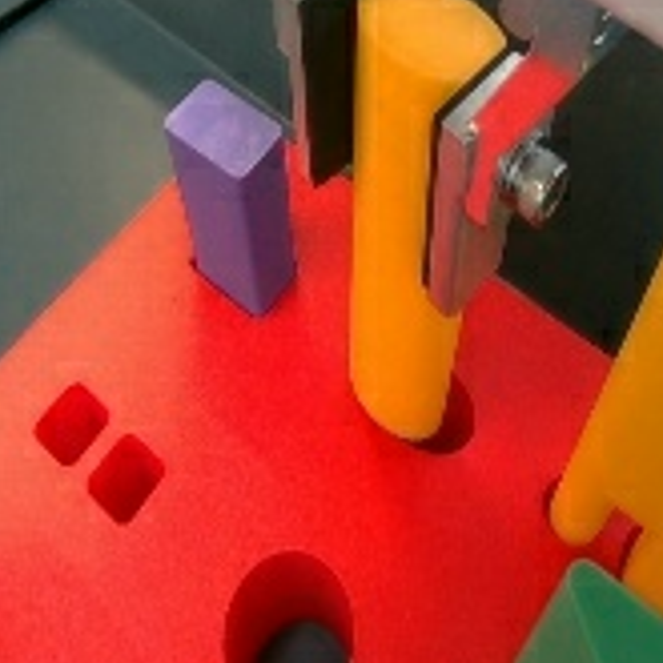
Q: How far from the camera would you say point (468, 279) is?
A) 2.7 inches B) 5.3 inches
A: B) 5.3 inches
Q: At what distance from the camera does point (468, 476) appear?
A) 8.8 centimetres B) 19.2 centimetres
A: B) 19.2 centimetres
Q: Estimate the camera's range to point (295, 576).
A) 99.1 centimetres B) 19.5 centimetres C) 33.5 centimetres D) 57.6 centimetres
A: B) 19.5 centimetres
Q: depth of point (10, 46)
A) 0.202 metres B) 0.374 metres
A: B) 0.374 metres
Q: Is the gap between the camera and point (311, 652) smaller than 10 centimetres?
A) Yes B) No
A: B) No
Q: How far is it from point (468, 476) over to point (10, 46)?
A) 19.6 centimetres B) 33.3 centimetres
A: B) 33.3 centimetres
